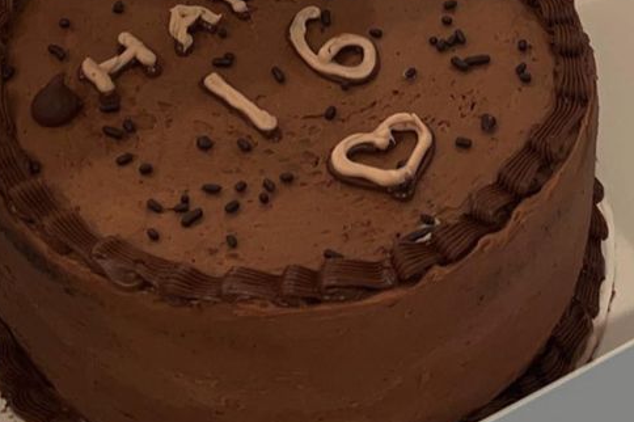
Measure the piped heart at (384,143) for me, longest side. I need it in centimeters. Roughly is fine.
It comes to about 3 cm.
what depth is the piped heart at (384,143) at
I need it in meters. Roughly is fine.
Approximately 0.67 m.
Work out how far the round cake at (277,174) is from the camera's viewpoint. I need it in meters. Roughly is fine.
0.66 m.
